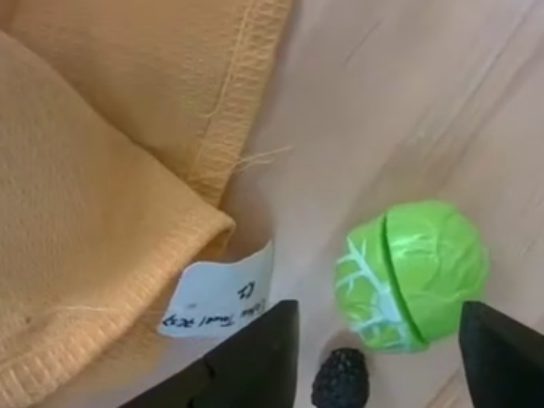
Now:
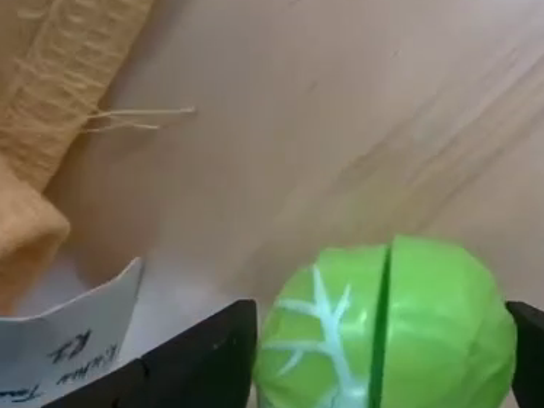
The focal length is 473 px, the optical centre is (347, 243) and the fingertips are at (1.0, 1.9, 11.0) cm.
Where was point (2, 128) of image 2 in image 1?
[194, 178]
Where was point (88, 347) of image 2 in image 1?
[254, 293]
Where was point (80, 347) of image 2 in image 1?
[251, 291]
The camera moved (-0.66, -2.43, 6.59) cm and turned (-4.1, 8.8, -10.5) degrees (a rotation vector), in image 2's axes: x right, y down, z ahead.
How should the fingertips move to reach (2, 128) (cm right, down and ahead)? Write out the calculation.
Same point in image 1: (194, 178)
Lens distortion: small
With the camera's turn undone = (194, 178) rotated by (4.1, -8.8, 10.5) degrees = (125, 102)
Parallax in x = 125 - 2 = 123 px
Pixels from centre = 125 - 347 = -222 px
Depth = (focal length * move right - pixels from centre * move ahead) / parallax = (473 * (-0.66) - (-222) * 6.59) / 123 = (-312.18 - (-1462.98)) / 123 = 1150.8 / 123 = 9.4 cm
Right of the camera = (x - centre x) * depth / focal length = (2 - 347) * 9.4 / 473 = -6.9 cm
Down from the camera = (y - centre y) * depth / focal length = (128 - 243) * 9.4 / 473 = -2.3 cm
Offset = (right, down, depth) - fingertips = (-6.9, -2.3, 9.4) - (1.0, 1.9, 11.0) = (-7.9, -4.2, -1.6) cm
If I closed now, would that point be between the fingertips? no
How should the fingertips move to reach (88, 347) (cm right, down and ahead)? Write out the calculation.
Same point in image 1: (254, 293)
Lens distortion: small
With the camera's turn undone = (254, 293) rotated by (4.1, -8.8, 10.5) degrees = (172, 235)
Parallax in y = 235 - 347 = -112 px
Pixels from centre = 235 - 243 = -8 px
Depth = (focal length * move down - pixels from centre * move ahead) / parallax = (473 * (-2.43) - (-8) * 6.59) / (-112) = (-1149.39 - (-52.72)) / (-112) = -1096.67 / (-112) = 9.8 cm
Right of the camera = (x - centre x) * depth / focal length = (88 - 347) * 9.8 / 473 = -5.4 cm
Down from the camera = (y - centre y) * depth / focal length = (347 - 243) * 9.8 / 473 = 2.2 cm
Offset = (right, down, depth) - fingertips = (-5.4, 2.2, 9.8) - (1.0, 1.9, 11.0) = (-6.4, 0.3, -1.2) cm
If I closed now, would that point be between the fingertips? no
